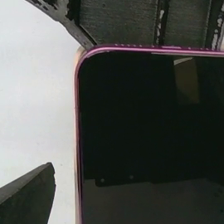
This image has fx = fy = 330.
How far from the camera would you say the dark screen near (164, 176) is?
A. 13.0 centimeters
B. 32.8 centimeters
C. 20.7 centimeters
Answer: A
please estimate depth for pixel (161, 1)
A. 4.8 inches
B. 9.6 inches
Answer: A
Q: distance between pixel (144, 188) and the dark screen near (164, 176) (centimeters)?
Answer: 1.0 centimeters
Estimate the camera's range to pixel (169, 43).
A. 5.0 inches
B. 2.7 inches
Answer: A
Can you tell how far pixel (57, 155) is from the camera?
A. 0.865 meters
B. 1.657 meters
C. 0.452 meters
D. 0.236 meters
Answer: C
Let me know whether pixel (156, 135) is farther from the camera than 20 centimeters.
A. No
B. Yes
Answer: A
